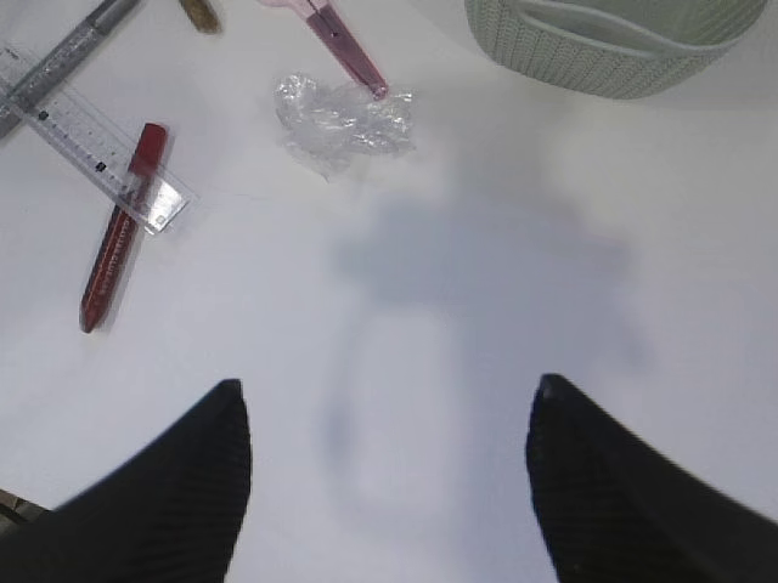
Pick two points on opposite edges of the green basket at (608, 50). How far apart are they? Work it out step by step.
True size ≈ 14.1 cm
Edge pixels: (480, 49), (731, 49)
Size in the image = 731 - 480 = 251 px
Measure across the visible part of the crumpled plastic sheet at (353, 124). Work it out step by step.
True size ≈ 8.1 cm
Edge pixels: (282, 124), (411, 124)
Size in the image = 411 - 282 = 129 px
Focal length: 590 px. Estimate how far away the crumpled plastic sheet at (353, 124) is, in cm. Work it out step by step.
Distance from the camera = focal length * true size / size in the image = 590 * 8.1 / 129 = 37.0 cm
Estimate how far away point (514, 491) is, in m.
0.339
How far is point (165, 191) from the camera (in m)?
0.369
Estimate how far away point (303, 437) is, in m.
0.346
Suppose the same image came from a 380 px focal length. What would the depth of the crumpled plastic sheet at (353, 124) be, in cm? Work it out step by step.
Distance from the camera = focal length * true size / size in the image = 380 * 8.1 / 129 = 23.9 cm
